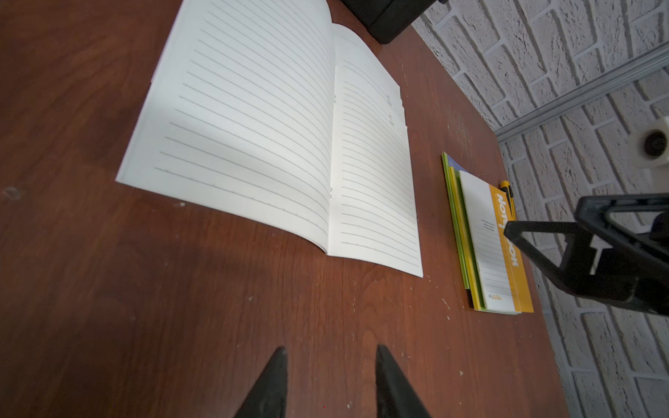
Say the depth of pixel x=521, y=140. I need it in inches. approx. 30.5 in
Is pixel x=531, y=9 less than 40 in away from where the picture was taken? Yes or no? yes
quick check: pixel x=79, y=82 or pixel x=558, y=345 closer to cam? pixel x=79, y=82
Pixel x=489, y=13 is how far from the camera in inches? approx. 21.8 in
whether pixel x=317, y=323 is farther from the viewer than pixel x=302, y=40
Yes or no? no
